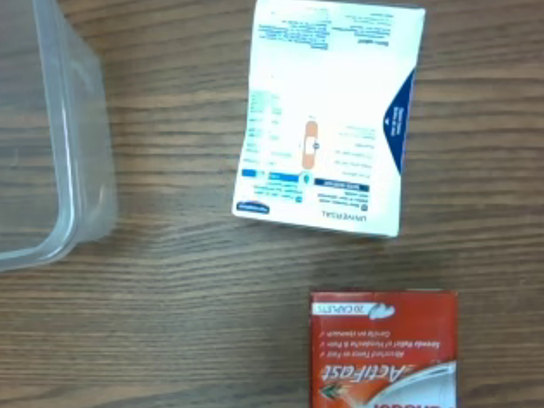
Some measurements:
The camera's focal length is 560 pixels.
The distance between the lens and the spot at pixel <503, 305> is 30.6 cm.
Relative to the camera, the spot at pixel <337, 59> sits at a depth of 27.6 cm.
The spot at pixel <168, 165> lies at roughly 31.3 cm from the camera.
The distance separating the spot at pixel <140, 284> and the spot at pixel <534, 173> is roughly 21.9 cm.
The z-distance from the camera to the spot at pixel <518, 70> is 31.2 cm.
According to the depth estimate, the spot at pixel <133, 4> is 31.8 cm from the camera.
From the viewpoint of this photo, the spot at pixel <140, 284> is 31.0 cm away.
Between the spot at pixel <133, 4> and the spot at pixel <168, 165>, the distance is 9.4 cm.
